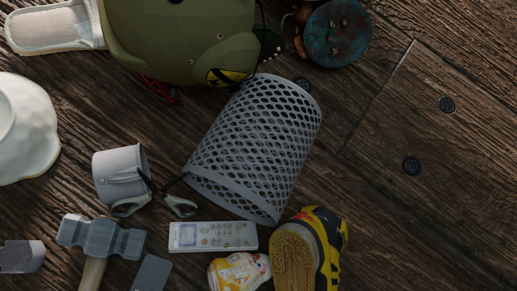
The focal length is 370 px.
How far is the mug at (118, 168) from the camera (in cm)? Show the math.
Opposite edges: (93, 181), (149, 167)
True span ≈ 8.3 cm
Apparent span = √((149 - 93)² + (181 - 167)²) = 58 px
Depth = focal length · true span / apparent span = 370 · 8.3 / 58 = 52.9 cm
